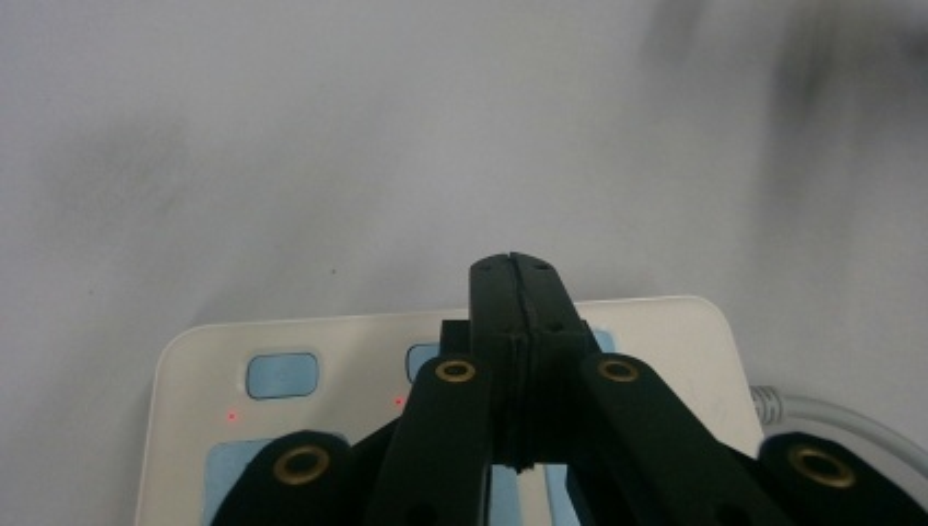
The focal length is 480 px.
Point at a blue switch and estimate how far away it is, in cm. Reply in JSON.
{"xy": [281, 373], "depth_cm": 12.8}
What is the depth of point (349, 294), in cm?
16.8
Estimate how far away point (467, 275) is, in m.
0.18
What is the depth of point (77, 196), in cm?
16.9
